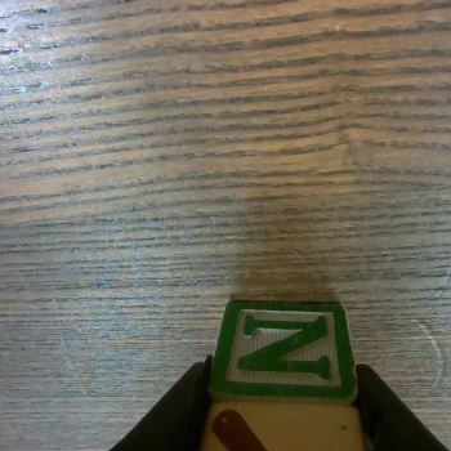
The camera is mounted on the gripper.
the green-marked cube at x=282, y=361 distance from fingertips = 0.5 inches
